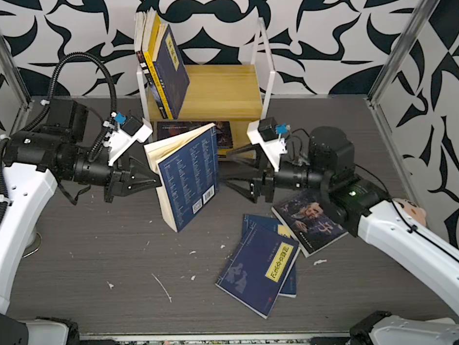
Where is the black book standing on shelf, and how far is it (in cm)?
(142, 60), 76.4 cm
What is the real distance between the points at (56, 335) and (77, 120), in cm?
36.3
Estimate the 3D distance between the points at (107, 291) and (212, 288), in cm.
24.1
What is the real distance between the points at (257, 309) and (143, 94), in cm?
53.4
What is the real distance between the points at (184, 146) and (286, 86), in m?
0.73
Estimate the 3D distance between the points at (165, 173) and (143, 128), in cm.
8.6
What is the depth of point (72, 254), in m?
0.90
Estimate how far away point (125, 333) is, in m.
0.79
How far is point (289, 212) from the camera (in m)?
0.95
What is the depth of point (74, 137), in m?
0.61
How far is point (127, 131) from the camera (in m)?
0.60
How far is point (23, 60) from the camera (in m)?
1.18
